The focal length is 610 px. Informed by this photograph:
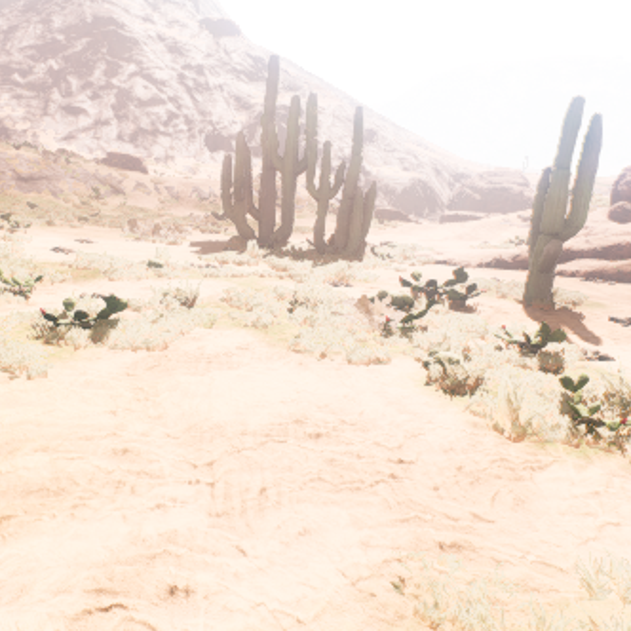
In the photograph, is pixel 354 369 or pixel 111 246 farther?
pixel 111 246

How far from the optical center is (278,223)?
87.3 feet

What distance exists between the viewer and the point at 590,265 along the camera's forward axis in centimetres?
1647

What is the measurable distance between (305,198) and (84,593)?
100 ft

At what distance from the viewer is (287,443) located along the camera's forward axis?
4.21m

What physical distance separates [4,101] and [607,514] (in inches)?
1970

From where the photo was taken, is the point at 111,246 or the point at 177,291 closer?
the point at 177,291

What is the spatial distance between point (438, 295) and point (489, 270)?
6.25 m

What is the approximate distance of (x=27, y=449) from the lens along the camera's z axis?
3627mm

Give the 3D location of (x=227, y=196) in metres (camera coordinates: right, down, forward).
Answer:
(-2.74, -3.61, 17.98)

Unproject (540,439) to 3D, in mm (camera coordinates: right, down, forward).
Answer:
(1618, 906, 4927)

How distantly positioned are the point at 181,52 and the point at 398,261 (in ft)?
150

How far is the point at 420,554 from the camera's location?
311cm

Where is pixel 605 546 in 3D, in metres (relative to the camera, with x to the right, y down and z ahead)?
(1.47, 1.19, 3.54)

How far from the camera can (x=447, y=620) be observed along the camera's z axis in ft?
8.92

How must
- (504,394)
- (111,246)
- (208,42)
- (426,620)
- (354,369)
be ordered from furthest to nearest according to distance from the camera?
(208,42)
(111,246)
(354,369)
(504,394)
(426,620)

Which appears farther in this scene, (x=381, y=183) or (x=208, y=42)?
(x=208, y=42)

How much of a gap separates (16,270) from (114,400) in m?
5.62

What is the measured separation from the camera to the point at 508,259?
16871 millimetres

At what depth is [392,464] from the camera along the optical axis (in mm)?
4187

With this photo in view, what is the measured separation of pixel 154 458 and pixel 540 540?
2.18m

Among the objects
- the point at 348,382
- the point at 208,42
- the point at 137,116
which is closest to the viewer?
the point at 348,382

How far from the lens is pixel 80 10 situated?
53.2 meters
